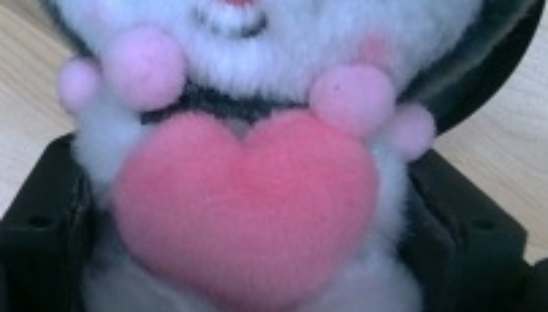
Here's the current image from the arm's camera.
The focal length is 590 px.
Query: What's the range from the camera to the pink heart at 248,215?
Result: Estimated at 7.1 centimetres.
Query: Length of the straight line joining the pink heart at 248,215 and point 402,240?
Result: approx 2.9 centimetres
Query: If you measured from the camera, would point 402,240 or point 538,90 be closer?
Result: It's point 402,240.
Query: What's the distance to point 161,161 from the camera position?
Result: I'd say 7.4 centimetres.
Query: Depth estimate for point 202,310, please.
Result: Approximately 7.7 centimetres.
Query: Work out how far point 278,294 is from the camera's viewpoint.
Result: About 7.3 centimetres from the camera.
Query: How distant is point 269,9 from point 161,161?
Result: roughly 2.4 centimetres
